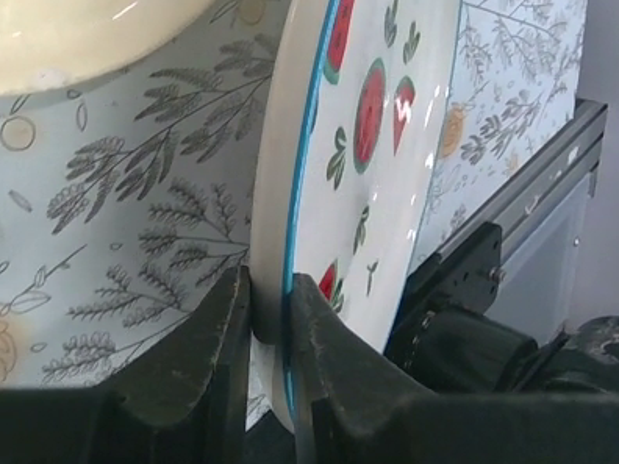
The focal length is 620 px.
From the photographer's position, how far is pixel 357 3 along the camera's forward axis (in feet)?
0.579

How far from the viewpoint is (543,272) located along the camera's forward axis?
54.9 cm

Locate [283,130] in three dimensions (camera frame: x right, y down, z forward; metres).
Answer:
(-0.005, -0.020, 0.122)

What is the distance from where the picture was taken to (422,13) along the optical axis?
0.750 feet

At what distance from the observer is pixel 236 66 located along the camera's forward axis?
0.206 m

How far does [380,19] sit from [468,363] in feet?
0.678

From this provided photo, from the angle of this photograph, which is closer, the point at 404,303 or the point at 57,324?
the point at 57,324

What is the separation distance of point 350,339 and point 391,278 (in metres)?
0.164

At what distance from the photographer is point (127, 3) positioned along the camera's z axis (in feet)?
0.514

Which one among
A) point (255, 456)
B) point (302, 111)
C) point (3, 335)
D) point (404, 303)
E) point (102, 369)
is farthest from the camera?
point (404, 303)

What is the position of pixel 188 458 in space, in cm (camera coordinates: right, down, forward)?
(-0.9, 1.7, 4.7)

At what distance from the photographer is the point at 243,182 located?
0.225 meters

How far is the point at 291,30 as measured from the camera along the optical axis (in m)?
0.122

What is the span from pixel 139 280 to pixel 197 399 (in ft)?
0.447

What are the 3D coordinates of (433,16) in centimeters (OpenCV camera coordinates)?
(4.8, -8.3, 23.5)

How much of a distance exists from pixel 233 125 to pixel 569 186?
40.4 cm

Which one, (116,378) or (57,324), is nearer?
(116,378)

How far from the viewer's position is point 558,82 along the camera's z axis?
1.444 feet

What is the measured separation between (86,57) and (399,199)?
0.142 metres

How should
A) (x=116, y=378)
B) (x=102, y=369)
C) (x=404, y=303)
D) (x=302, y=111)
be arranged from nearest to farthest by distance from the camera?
(x=116, y=378), (x=302, y=111), (x=102, y=369), (x=404, y=303)

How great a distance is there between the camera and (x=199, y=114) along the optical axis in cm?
19.9

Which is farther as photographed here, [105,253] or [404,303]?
[404,303]

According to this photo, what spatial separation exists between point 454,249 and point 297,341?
0.298 m
